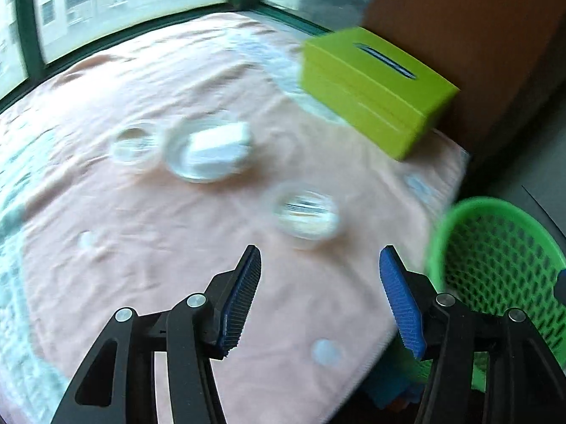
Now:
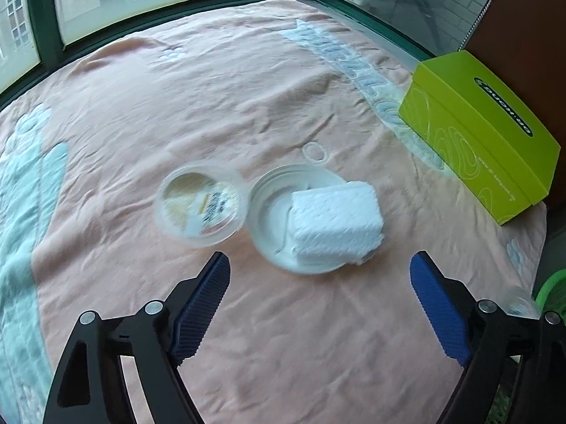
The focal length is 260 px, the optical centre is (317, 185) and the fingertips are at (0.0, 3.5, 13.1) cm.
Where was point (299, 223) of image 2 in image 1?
[192, 146]
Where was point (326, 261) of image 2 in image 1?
[211, 170]
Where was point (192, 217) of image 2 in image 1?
[129, 151]
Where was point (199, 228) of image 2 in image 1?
[134, 158]
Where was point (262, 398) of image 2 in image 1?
[163, 278]
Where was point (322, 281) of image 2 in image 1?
[215, 191]
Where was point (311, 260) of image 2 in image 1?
[200, 169]
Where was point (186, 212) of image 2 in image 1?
[125, 148]
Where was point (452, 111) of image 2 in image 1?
[330, 69]
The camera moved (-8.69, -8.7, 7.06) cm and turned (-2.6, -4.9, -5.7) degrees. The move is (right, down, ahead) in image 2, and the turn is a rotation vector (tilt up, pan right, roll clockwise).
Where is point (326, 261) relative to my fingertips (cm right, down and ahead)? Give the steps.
Match in image 1: (211, 170)
Lens distortion: small
Without the rotation = (211, 170) rotated by (2.6, 4.9, 5.7) degrees = (238, 150)
Parallax in y = 150 - 261 = -111 px
Pixels from centre = 150 - 185 = -35 px
Depth = (focal length × move down - pixels from centre × move ahead) / parallax = (260 × (-8.7) - (-35) × 7.06) / (-111) = (-2262 - (-247.1)) / (-111) = -2014.9 / (-111) = 18.2 cm
Right of the camera = (x - centre x) × depth / focal length = (326 - 317) × 18.2 / 260 = 0.6 cm
Down from the camera = (y - centre y) × depth / focal length = (261 - 185) × 18.2 / 260 = 5.3 cm
Offset = (right, down, depth) - fingertips = (0.6, 5.3, 18.2) - (0.0, 3.5, 13.1) = (0.6, 1.8, 5.1) cm
Would the fingertips close on that exact spot? no
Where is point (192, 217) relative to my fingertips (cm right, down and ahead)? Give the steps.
Match in image 1: (129, 151)
Lens distortion: too large to triangulate
Depth ≈ 16.1 cm
Right of the camera ≈ -8.5 cm
Down from the camera ≈ 2.2 cm
Offset = (right, down, depth) - fingertips = (-8.5, 2.2, 16.1) - (0.0, 3.5, 13.1) = (-8.5, -1.3, 3.0) cm
Would the fingertips close on that exact spot? no
